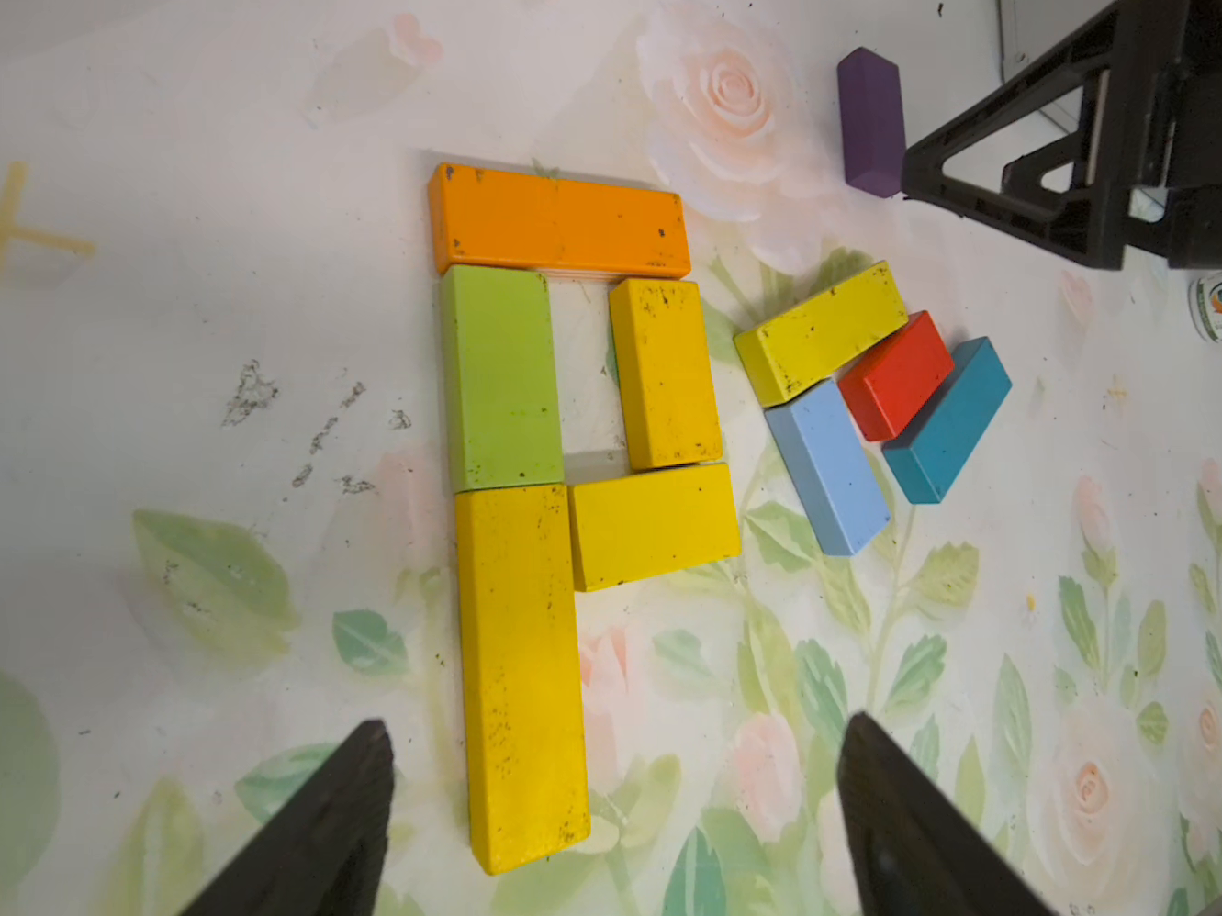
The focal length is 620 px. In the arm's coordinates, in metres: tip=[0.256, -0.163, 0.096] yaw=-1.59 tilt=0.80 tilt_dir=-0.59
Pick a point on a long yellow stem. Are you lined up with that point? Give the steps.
Long yellow stem: pixel (521, 676)
Spot straight below the gripper: (481, 665)
Gap right in the picture ≈ 0.011 m
Gap up in the picture ≈ -0.004 m
Picture right, in the arm's axes = (cos(yaw), sin(yaw)) = (cos(-1.59), sin(-1.59)) = (-0.019, -1.000)
Picture up, in the arm's axes = (-sin(yaw), cos(yaw)) = (1.000, -0.019)
Move = gap right × picture right + gap up × picture up = 0.011 × (-0.019, -1.000) + (-0.004) × (1.000, -0.019) = (-0.004, -0.011) m
Target = tip + move = (0.256, -0.163) + (-0.004, -0.011) = (0.252, -0.174) m
Length of the move = √((-0.004)² + (-0.011)²) = 0.012 m
Lined up (within 0.02 m)? 0.012 < 0.02, so yes
